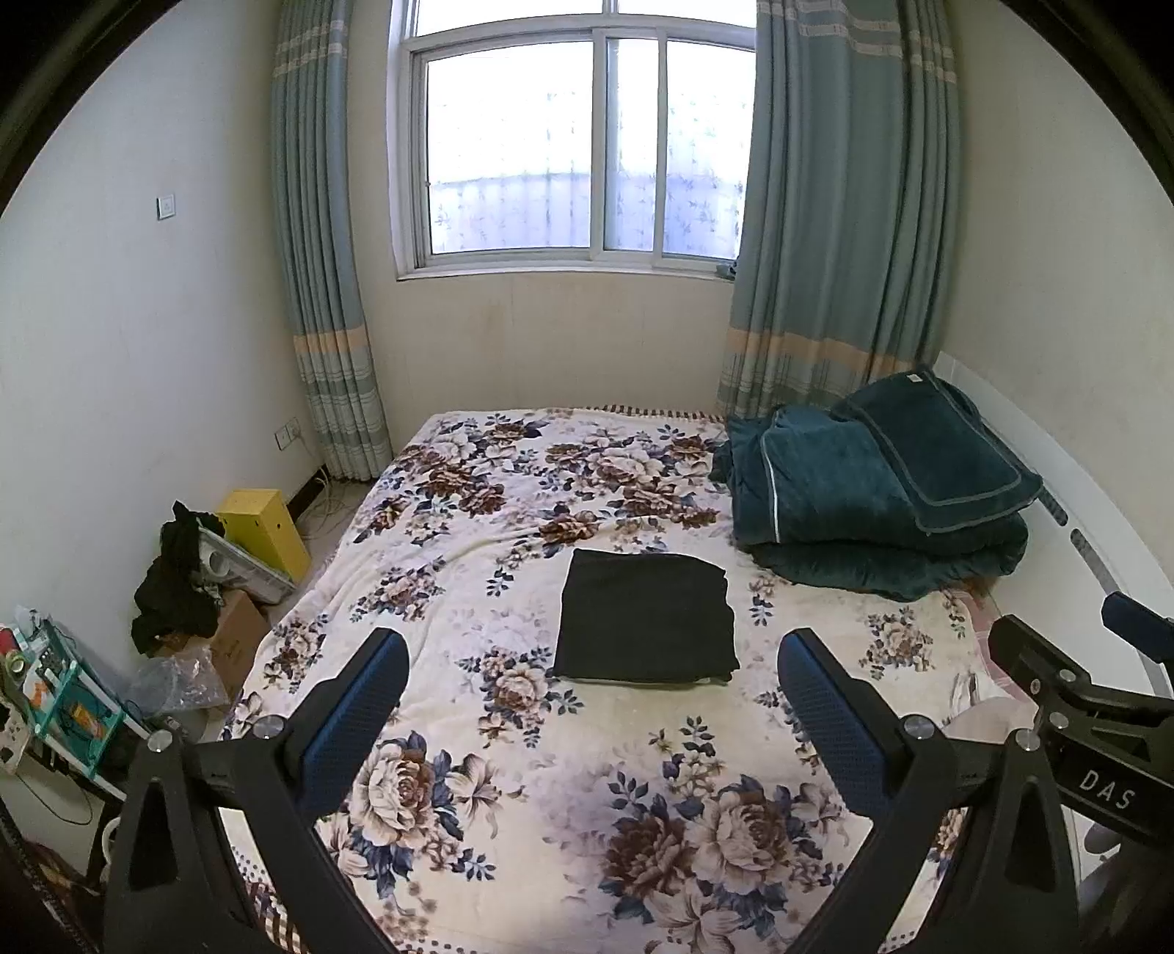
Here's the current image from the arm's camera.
Width-wise, the black garment at (x=642, y=617) comes in at 31.1 cm.
Between the floral blanket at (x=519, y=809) and the black garment at (x=642, y=617), the one lying at greater depth is the black garment.
The estimated distance from the black garment at (x=642, y=617) to the floral blanket at (x=519, y=809) is 39.2 cm.
